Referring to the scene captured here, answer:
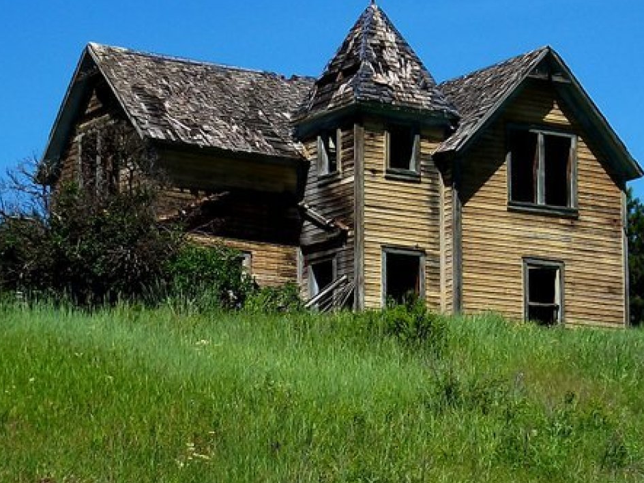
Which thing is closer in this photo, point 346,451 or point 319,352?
point 346,451

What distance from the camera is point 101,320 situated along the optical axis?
23562 millimetres

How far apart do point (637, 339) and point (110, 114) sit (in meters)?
15.6

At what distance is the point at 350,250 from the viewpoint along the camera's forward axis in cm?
3481

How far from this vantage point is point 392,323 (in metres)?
25.6

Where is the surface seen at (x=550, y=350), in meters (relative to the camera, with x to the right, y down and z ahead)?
(3.97, 1.89, 25.69)

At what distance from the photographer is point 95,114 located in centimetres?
3851

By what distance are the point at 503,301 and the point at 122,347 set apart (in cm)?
1594

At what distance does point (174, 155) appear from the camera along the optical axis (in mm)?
35348

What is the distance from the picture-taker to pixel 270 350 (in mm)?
23415

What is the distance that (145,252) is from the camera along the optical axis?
31.7 meters

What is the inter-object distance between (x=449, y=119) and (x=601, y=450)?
1791 centimetres

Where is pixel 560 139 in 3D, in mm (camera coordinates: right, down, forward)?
(6031, -2580, 37450)

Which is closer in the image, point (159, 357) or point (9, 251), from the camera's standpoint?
point (159, 357)

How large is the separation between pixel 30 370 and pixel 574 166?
20.4 metres

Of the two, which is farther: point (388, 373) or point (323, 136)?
point (323, 136)

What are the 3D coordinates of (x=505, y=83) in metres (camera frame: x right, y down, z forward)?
(4.52, -3.88, 36.41)

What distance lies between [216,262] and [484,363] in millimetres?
9379

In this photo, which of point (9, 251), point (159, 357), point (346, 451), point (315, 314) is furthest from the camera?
point (9, 251)

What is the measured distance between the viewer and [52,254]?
3138cm

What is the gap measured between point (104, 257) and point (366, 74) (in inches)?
327

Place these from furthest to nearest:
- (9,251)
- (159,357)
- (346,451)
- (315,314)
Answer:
1. (9,251)
2. (315,314)
3. (159,357)
4. (346,451)

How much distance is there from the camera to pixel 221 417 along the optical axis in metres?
19.2
